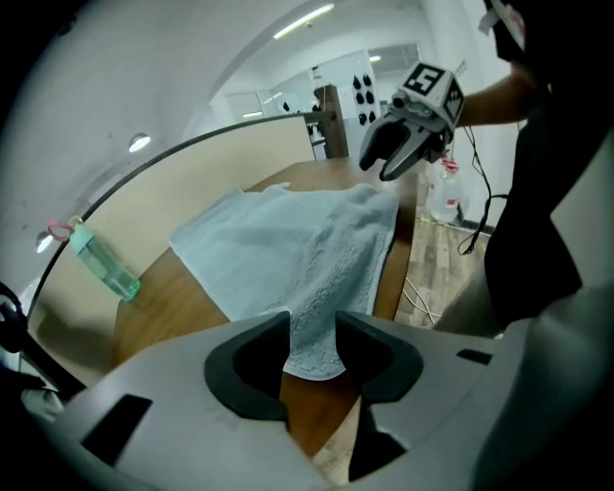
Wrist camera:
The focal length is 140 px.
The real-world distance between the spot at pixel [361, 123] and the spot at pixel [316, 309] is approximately 3.423 m.
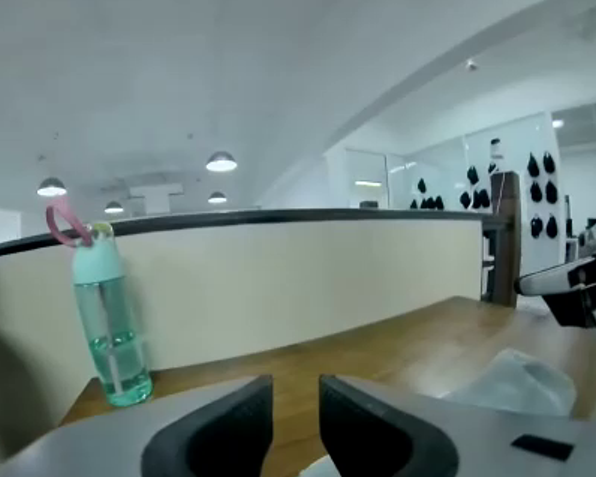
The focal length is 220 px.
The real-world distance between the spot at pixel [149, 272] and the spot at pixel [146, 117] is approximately 4.120 m.
